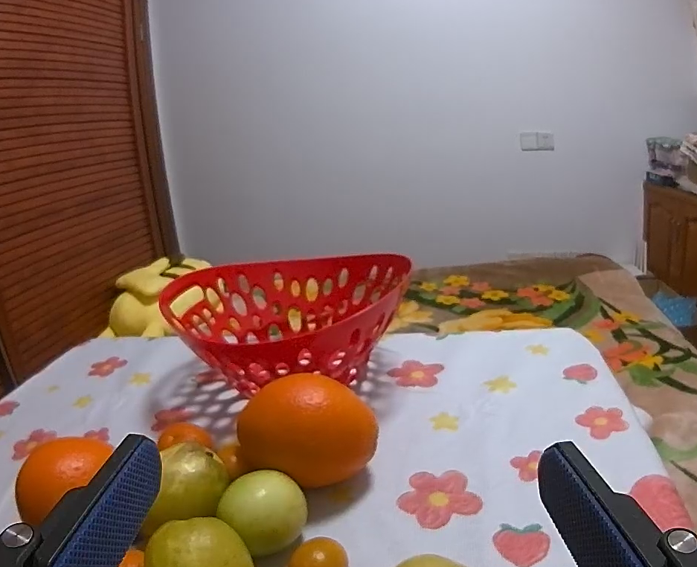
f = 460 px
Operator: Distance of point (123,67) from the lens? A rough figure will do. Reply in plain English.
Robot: The distance from the camera to point (123,67) is 4 ft.
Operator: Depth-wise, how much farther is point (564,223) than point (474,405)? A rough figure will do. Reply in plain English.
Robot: From the viewpoint, point (564,223) is farther than point (474,405) by approximately 6 ft.
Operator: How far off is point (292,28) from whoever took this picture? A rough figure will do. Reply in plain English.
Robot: In camera coordinates, point (292,28) has a depth of 7 ft.
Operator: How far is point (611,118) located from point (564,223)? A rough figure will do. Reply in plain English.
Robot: Point (611,118) and point (564,223) are 2 ft apart.
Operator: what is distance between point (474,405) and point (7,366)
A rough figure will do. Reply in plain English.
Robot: Point (7,366) lies at a distance from point (474,405) of about 3 ft.
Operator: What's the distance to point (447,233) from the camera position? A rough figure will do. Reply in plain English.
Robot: The distance from the camera to point (447,233) is 7 ft.
